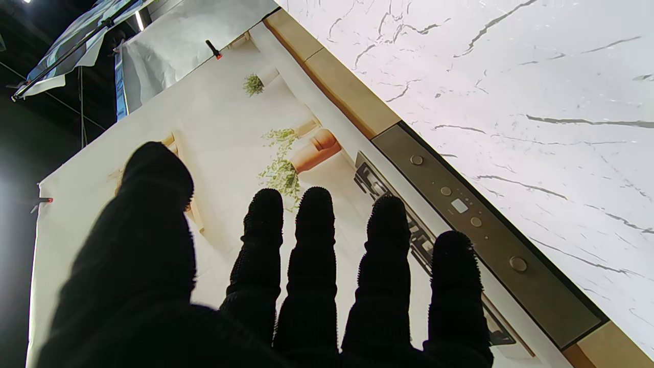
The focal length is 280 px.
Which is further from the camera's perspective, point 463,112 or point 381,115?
point 381,115

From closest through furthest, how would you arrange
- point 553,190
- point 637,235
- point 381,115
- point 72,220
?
point 637,235 → point 553,190 → point 381,115 → point 72,220

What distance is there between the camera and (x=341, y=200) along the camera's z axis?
0.636 m

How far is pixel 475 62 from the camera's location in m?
0.245

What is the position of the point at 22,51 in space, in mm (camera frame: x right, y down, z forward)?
(-3820, -1849, 3537)

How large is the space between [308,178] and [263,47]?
24.49 inches

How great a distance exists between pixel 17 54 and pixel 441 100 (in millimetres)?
5365

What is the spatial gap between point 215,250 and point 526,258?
0.652m

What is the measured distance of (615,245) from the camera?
22.6 centimetres

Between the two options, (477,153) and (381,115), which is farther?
(381,115)

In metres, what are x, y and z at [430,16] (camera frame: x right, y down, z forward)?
(0.108, -0.166, 0.260)

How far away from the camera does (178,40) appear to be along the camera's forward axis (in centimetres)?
239.8

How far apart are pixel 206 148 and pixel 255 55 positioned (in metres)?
0.404

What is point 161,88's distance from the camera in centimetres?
225.4

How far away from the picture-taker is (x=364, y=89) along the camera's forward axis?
764 mm

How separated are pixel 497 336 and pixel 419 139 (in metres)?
0.400

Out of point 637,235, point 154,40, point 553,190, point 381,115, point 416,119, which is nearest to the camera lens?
point 637,235

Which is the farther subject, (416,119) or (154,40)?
(154,40)

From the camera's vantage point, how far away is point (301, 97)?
2.774ft

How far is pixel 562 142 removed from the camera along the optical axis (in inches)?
8.42

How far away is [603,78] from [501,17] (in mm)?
77

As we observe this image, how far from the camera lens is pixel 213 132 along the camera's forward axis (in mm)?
921

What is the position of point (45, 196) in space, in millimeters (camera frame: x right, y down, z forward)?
(-1104, 11, 1120)
